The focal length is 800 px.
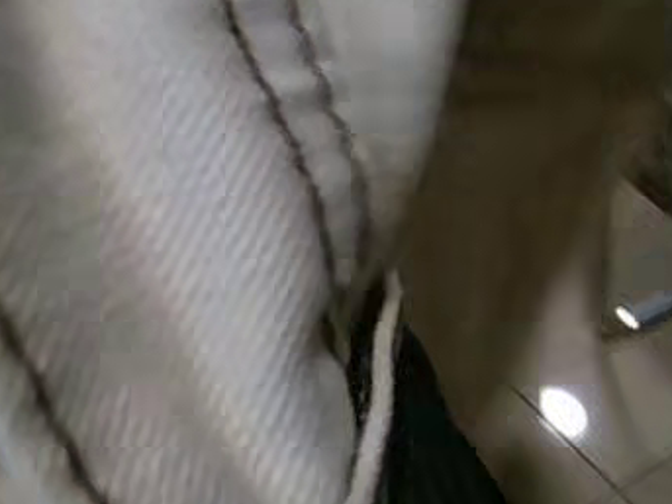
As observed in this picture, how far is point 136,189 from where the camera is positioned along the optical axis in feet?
0.214

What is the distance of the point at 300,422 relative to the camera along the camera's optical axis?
6.4 centimetres

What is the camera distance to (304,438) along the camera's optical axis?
0.208 ft

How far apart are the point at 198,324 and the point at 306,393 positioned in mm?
11

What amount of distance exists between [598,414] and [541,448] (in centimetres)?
7.2

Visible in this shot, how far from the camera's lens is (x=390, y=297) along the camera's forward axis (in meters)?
0.073

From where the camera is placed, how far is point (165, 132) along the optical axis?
0.066 metres

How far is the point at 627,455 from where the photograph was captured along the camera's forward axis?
867 millimetres

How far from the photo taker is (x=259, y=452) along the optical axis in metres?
0.062

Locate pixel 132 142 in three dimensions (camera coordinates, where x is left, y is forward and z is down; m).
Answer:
(0.018, 0.066, -0.009)

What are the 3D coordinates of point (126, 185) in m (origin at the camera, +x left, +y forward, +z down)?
(0.018, 0.065, -0.006)

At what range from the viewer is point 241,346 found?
6.4cm

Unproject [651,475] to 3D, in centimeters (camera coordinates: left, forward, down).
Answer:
(-32.2, 85.4, 23.2)

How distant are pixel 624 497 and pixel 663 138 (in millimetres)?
395

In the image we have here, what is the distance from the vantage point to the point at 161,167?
66 mm
